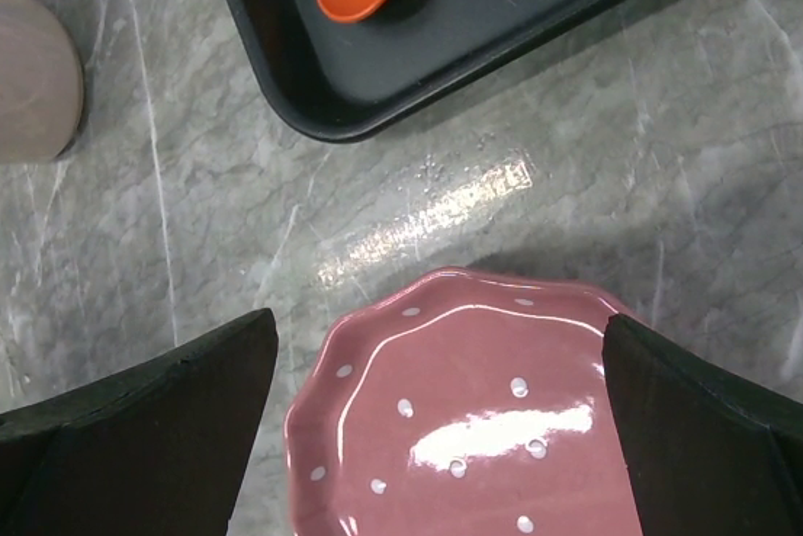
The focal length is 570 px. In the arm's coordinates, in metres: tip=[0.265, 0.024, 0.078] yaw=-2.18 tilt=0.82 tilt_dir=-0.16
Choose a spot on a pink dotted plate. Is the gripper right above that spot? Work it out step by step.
Pink dotted plate: pixel (459, 477)
Where the gripper would land: (500, 290)
Error right in the picture ≈ -0.021 m
Error up in the picture ≈ -0.080 m
Picture right, in the arm's axes = (cos(yaw), sin(yaw)) = (cos(-2.18), sin(-2.18)) = (-0.572, -0.820)
Picture up, in the arm's axes = (-sin(yaw), cos(yaw)) = (0.820, -0.572)
Move = error right × picture right + error up × picture up = -0.021 × (-0.572, -0.820) + (-0.080) × (0.820, -0.572) = (-0.054, 0.063) m
New position = tip + move = (0.265, 0.024) + (-0.054, 0.063) = (0.211, 0.087) m
Length of the move = √((-0.054)² + 0.063²) = 0.083 m
Lined up (within 0.02 m)? 0.083 ≥ 0.02, so no
